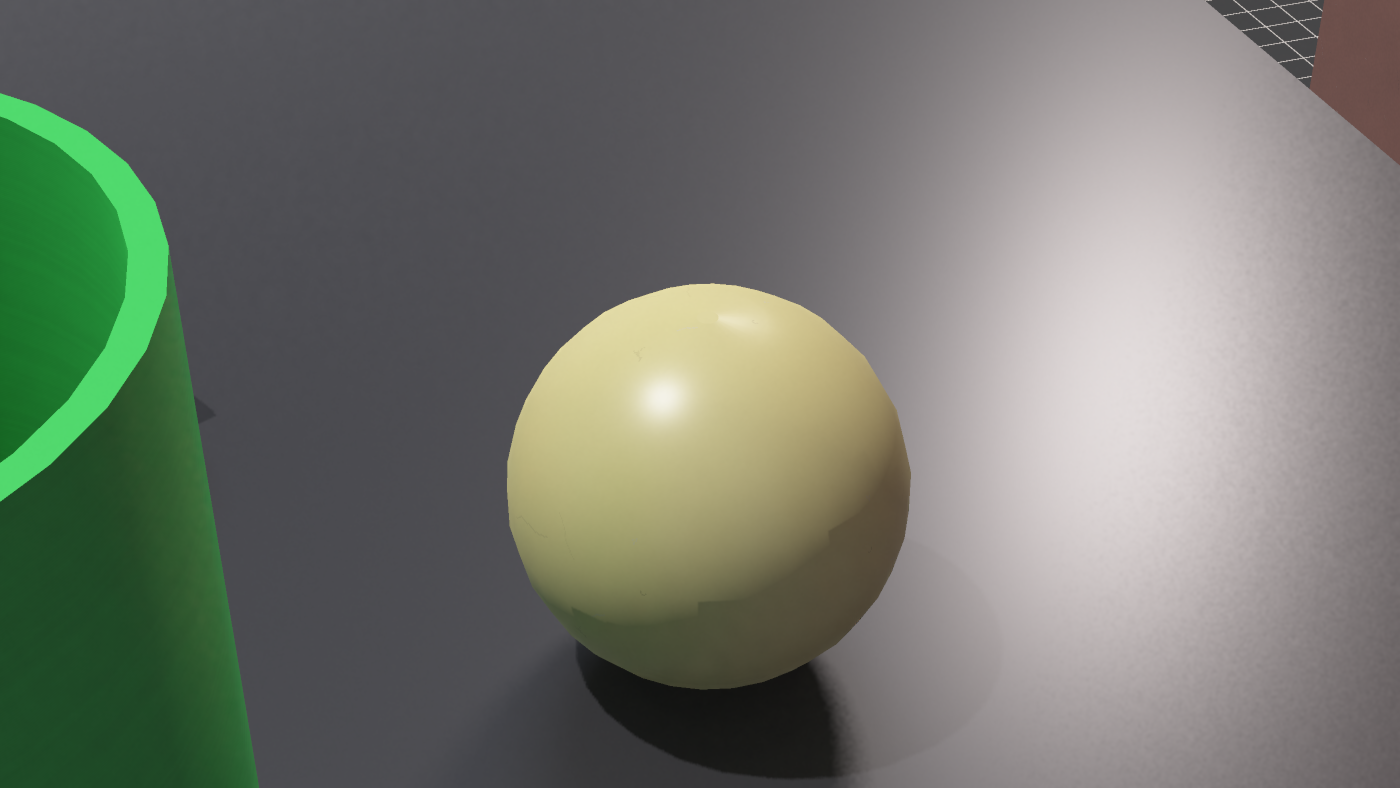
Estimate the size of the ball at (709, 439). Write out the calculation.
Physical size ≈ 4.5 cm
Opposite edges: (709, 284), (709, 688)
Size in the image = 688 - 284 = 404 px
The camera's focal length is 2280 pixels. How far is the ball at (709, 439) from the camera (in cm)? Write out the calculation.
Depth = focal length · physical size / size in the image = 2280 · 4.5 / 404 = 25.4 cm
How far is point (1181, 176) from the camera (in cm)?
36.6
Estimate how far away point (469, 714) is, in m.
0.266
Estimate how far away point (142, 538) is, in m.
0.164
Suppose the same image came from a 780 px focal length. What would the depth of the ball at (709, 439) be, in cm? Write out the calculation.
Depth = focal length · physical size / size in the image = 780 · 4.5 / 404 = 8.7 cm
